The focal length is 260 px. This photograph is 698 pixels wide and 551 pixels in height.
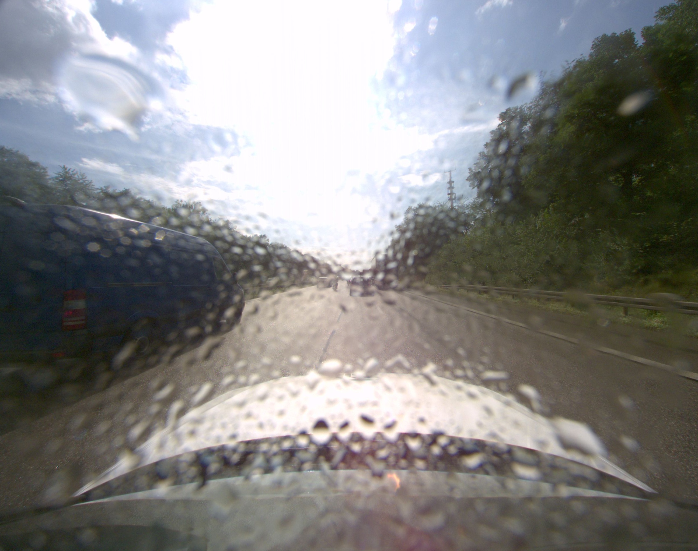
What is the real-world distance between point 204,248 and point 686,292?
15.8 meters

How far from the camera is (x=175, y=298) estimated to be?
18.3 ft

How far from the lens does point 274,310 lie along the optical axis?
11809 millimetres

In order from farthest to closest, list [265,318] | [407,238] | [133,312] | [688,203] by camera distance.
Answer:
[407,238] > [688,203] > [265,318] > [133,312]

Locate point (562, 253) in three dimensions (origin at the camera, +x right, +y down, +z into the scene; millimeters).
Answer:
(12040, -1156, 15055)

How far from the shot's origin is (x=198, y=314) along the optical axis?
6299mm

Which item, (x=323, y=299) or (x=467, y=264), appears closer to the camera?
(x=323, y=299)

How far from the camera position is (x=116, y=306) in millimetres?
4171

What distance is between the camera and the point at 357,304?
46.4 ft

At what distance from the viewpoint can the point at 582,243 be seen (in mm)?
15913

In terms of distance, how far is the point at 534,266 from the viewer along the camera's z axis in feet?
51.0

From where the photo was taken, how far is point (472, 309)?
11.2 meters

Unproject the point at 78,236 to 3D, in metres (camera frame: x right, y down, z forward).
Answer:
(-3.97, -0.53, 3.77)

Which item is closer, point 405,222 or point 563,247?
point 563,247

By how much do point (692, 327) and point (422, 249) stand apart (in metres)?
44.6

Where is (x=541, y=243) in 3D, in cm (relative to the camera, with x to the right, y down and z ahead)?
(1122, -181, 1561)

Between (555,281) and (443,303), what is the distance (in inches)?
286

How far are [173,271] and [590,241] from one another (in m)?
17.3

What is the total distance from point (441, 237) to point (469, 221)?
7837mm

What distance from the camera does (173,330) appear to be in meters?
5.53

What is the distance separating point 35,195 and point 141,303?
2.06m

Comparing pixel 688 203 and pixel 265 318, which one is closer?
pixel 265 318

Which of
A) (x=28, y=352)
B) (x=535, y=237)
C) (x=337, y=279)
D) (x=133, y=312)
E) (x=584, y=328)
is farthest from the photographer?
(x=337, y=279)
